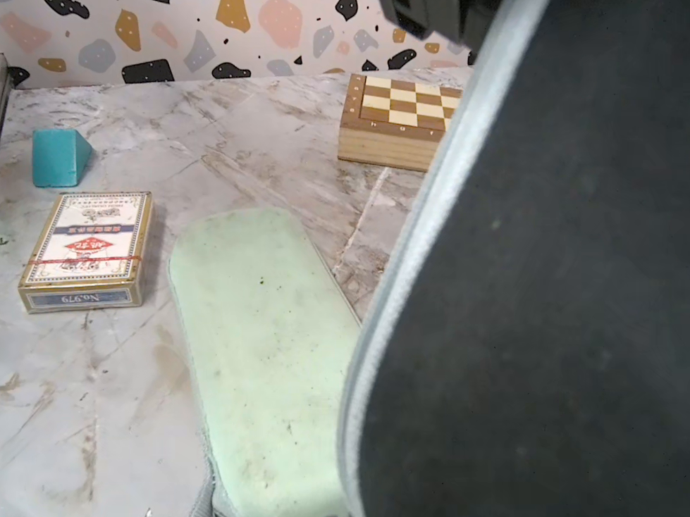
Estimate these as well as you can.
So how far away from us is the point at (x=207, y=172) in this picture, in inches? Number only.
15.4
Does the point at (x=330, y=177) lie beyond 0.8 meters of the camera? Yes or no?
no
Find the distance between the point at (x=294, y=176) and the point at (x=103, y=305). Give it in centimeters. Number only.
18.4
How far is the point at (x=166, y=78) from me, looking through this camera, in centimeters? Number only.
59.5
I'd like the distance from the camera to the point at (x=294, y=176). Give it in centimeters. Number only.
40.0
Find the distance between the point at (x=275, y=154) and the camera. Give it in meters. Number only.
0.423
